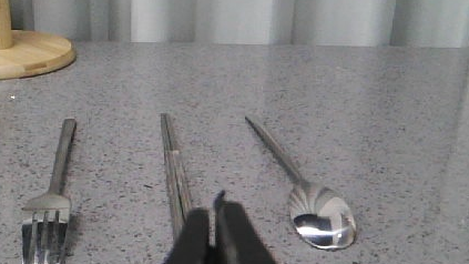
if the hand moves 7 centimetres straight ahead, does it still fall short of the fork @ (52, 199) Yes
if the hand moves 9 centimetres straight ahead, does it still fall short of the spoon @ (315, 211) Yes
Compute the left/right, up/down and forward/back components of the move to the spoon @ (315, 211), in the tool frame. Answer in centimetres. It's 5.7 centimetres right, 9.8 centimetres down and 17.0 centimetres forward.
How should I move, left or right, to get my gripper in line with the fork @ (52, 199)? Should be left.
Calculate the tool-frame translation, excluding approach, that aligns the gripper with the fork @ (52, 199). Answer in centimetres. To center the fork @ (52, 199) on the tool axis, the gripper moves 9.0 centimetres left and 8.9 centimetres down.
